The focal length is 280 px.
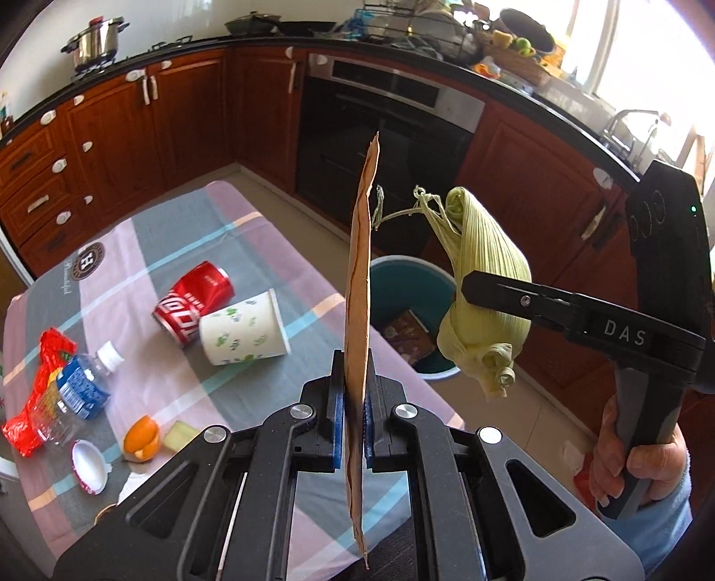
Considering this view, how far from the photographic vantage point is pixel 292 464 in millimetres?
63

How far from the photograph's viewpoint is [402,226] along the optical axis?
0.84m

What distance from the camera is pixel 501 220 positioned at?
0.59 metres

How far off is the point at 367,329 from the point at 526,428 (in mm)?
1001

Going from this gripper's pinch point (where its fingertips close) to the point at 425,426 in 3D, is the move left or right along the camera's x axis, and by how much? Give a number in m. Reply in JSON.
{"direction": "right", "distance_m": 0.022}

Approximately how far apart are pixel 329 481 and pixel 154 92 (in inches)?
51.57

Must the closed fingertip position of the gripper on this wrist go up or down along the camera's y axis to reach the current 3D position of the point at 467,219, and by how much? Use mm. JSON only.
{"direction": "up", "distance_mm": 83}

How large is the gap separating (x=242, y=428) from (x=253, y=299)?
0.13 m

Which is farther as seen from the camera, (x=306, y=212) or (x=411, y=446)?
(x=306, y=212)

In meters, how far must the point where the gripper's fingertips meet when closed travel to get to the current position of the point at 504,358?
0.09

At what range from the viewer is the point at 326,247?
1089 mm

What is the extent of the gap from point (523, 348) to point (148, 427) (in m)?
0.95

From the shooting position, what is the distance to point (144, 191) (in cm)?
95.1

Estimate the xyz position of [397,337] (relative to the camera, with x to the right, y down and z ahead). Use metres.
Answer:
(0.098, 0.096, 0.555)

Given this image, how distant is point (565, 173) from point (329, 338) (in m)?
0.58

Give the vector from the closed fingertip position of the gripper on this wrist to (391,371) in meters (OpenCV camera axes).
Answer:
(0.047, 0.057, 0.167)

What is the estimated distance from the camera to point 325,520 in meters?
0.19

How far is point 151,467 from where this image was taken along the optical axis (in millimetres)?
179

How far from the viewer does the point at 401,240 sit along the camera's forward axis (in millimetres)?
867

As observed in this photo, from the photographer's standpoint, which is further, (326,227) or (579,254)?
(326,227)

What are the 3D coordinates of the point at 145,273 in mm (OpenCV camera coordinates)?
(-295, -24, 318)

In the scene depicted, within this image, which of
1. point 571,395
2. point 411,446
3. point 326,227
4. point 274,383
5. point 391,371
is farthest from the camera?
point 326,227

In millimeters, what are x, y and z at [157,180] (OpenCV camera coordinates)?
(-897, -514, 976)

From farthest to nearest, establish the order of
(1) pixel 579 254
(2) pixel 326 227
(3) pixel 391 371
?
(2) pixel 326 227, (1) pixel 579 254, (3) pixel 391 371

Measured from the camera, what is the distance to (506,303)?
0.419 feet

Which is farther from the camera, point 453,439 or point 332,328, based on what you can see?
point 332,328

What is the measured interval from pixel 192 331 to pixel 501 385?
28.1 cm
